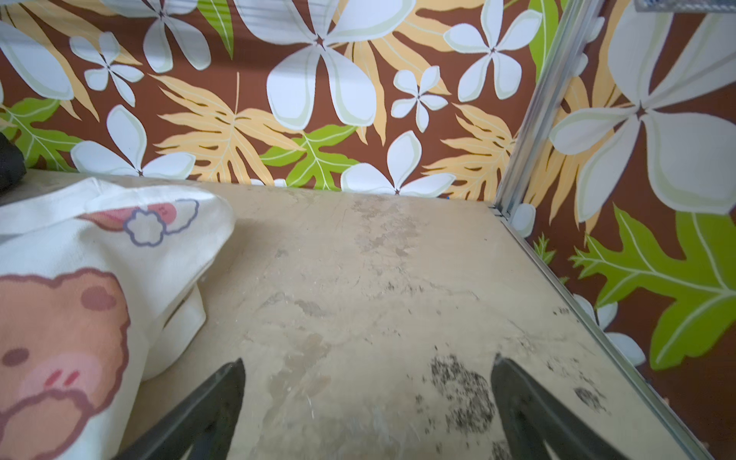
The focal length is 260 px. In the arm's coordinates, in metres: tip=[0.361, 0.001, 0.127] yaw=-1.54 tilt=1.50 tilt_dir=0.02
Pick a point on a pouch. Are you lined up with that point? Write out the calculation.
Pouch: at (79, 278)
Where the gripper would land, going straight down: below the image
Offset right in the image ≈ -0.160 m
Offset up in the image ≈ 0.053 m
Image right, in the arm's axes = (cos(yaw), sin(yaw)) = (cos(-1.54), sin(-1.54)) = (0.031, -1.000)
Image up, in the arm's axes = (-sin(yaw), cos(yaw)) = (1.000, 0.031)
Move = offset right × image right + offset up × image up = -0.160 × (0.031, -1.000) + 0.053 × (1.000, 0.031) = (0.048, 0.162) m
Target = tip + move = (0.361, 0.001) + (0.048, 0.162) = (0.409, 0.163) m
Distance to move = √(0.048² + 0.162²) = 0.169 m
Lined up (within 0.02 m)? 0.169 ≥ 0.02, so no
